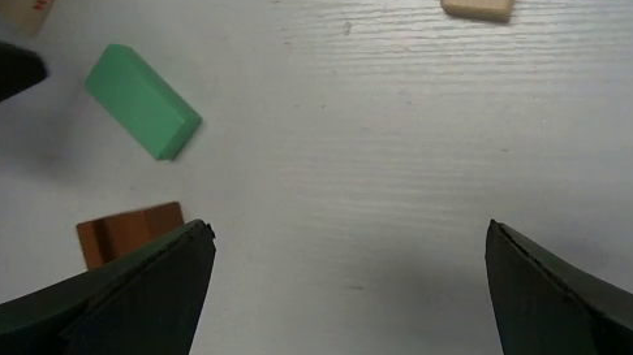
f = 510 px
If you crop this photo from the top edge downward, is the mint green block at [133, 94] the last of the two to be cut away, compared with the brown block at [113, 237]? No.
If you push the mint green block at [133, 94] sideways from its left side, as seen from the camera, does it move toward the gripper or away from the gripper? Toward the gripper.
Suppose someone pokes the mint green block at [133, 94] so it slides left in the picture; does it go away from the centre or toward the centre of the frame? Away from the centre.
